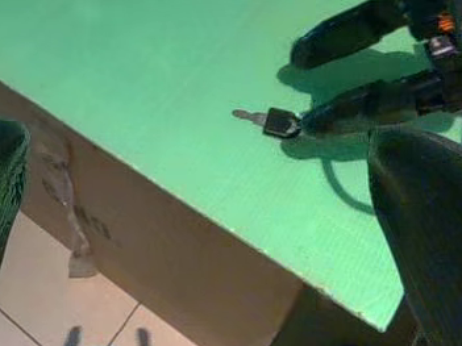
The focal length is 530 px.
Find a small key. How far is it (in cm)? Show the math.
Location: (281, 125)
Endpoints: (233, 113), (298, 128)
Size in pixels = sqrt((298 - 233)^2 + (128 - 113)^2) = 67 px
Actual size ≈ 4.1 cm
Distance = focal length * actual size / size in pixels = 530 * 4.1 / 67 = 32.4 cm
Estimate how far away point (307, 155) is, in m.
0.32
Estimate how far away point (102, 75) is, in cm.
35.6
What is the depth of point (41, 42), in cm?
37.5
